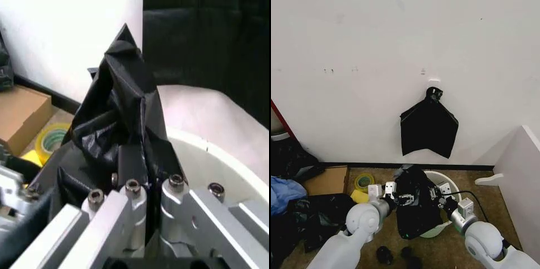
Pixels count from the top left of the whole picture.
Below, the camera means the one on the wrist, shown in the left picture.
**Question:** How far do you reckon point (212, 20) is from point (62, 106) (m)? Answer in a sentence.
**Answer:** A straight line from point (212, 20) to point (62, 106) would be 0.547 m long.

**Question:** Depth estimate for point (128, 107), please. I need it in m. Answer in a sentence.
**Answer:** In this image, the depth of point (128, 107) is roughly 0.128 m.

**Question:** From where the camera sits, does point (78, 33) lie nearer than point (31, 108)? Write 1 for yes and 0 for no.
**Answer:** 1

**Question:** Point (62, 106) vs point (126, 11): how much deeper into the scene is the first (m)? Answer in a sentence.
**Answer:** Along the optical axis, point (62, 106) is offset behind point (126, 11) by 0.270 m.

**Question:** Point (180, 142) or point (212, 20): which one is nearer the camera? Answer in a sentence.
**Answer:** Out of point (180, 142) and point (212, 20), closest to the camera is point (180, 142).

